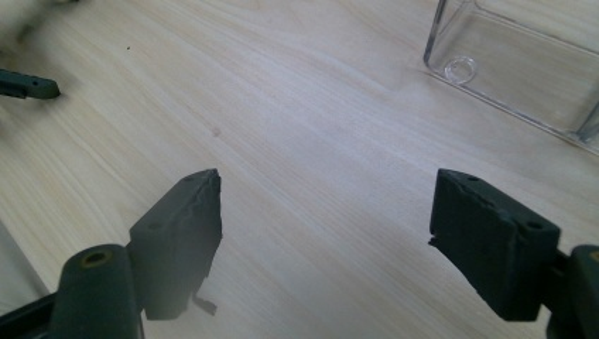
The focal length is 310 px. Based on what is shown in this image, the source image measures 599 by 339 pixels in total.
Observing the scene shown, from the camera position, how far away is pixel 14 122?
25.2 centimetres

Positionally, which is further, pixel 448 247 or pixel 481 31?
pixel 481 31

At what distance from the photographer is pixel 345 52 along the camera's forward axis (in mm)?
186

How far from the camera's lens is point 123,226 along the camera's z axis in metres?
0.200

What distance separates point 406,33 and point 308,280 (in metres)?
0.151

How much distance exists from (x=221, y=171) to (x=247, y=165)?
18mm

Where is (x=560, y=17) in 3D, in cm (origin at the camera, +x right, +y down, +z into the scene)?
(13.6, -7.9, 15.9)

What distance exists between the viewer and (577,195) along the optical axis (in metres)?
0.139

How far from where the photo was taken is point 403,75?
17.4 cm

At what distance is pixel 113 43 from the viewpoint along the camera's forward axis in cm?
24.4

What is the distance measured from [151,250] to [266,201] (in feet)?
0.373

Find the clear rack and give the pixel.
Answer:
[509, 64]

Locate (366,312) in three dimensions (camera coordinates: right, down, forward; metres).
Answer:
(0.033, 0.071, 0.151)

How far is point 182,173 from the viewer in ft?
0.649

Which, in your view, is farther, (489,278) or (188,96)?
(188,96)

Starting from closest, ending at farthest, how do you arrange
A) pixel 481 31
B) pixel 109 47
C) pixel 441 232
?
pixel 441 232
pixel 481 31
pixel 109 47

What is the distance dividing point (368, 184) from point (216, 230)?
3.72 inches

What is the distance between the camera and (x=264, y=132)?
0.618ft
